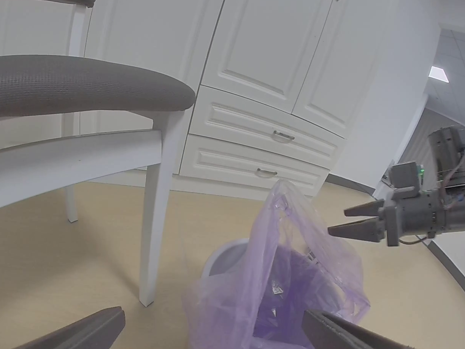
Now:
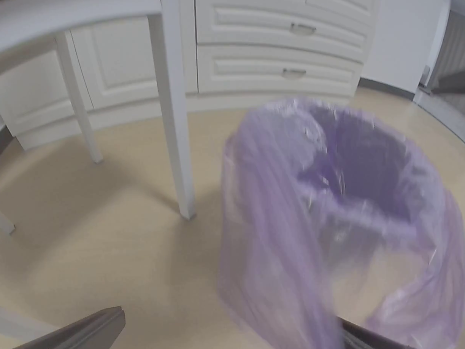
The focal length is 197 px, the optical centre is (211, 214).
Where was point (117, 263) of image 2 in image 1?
hidden
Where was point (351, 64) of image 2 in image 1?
[319, 170]
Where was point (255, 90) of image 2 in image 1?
[229, 182]
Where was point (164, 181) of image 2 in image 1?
[130, 262]
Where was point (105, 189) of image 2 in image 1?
[73, 254]
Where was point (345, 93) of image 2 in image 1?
[309, 194]
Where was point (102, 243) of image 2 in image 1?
[63, 311]
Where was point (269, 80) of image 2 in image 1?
[243, 176]
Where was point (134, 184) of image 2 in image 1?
[102, 257]
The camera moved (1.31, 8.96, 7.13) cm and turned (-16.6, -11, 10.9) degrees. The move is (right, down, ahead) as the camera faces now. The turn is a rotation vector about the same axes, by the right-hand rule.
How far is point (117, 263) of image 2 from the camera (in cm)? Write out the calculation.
In image 1: hidden, so can't triangulate
Estimated depth: about 35.0 cm
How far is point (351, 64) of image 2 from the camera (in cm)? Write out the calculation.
In image 1: (319, 170)
Lens distortion: too large to triangulate
Estimated depth: about 64.4 cm
